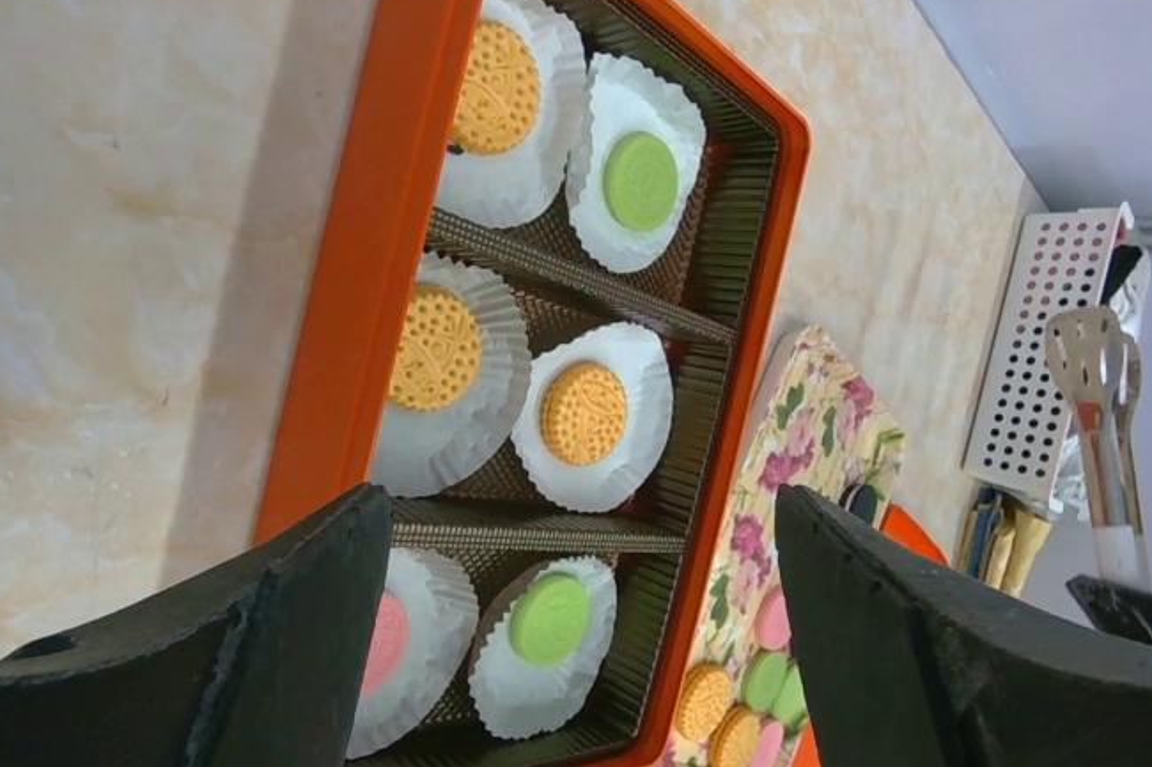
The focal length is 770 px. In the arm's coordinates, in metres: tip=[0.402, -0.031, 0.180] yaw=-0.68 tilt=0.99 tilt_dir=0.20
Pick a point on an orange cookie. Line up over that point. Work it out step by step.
Orange cookie: pixel (709, 684)
Going straight down, the gripper lands at: (255, 400)
Gap right in the picture ≈ 0.264 m
Gap up in the picture ≈ -0.210 m
Picture right, in the arm's axes = (cos(yaw), sin(yaw)) = (cos(-0.68), sin(-0.68)) = (0.778, -0.629)
Picture up, in the arm's axes = (-sin(yaw), cos(yaw)) = (0.629, 0.778)
Move = gap right × picture right + gap up × picture up = 0.264 × (0.778, -0.629) + (-0.210) × (0.629, 0.778) = (0.073, -0.329) m
Target = tip + move = (0.402, -0.031) + (0.073, -0.329) = (0.475, -0.360) m
Length of the move = √(0.073² + (-0.329)²) = 0.337 m
Lined up before the move (within 0.02 m)? 0.337 ≥ 0.02, so no
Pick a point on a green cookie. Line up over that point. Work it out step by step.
Green cookie: pixel (642, 165)
Going straight down, the gripper lands at: (255, 400)
Gap right in the picture ≈ 0.179 m
Gap up in the picture ≈ 0.092 m
Picture right, in the arm's axes = (cos(yaw), sin(yaw)) = (cos(-0.68), sin(-0.68)) = (0.778, -0.629)
Picture up, in the arm's axes = (-sin(yaw), cos(yaw)) = (0.629, 0.778)
Move = gap right × picture right + gap up × picture up = 0.179 × (0.778, -0.629) + 0.092 × (0.629, 0.778) = (0.197, -0.041) m
Target = tip + move = (0.402, -0.031) + (0.197, -0.041) = (0.599, -0.072) m
Length of the move = √(0.197² + (-0.041)²) = 0.201 m
Lined up before the move (within 0.02 m)? 0.201 ≥ 0.02, so no
